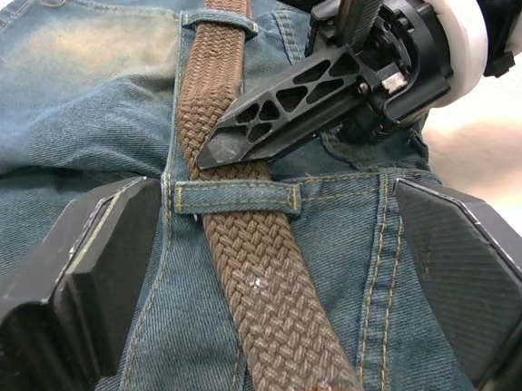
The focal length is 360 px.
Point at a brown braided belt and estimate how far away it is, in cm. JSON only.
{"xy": [292, 349], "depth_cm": 9.8}
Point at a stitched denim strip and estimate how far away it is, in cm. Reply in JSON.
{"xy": [211, 196], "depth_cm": 11.8}
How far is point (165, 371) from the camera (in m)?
0.102
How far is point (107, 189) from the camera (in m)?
0.080
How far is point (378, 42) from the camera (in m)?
0.128
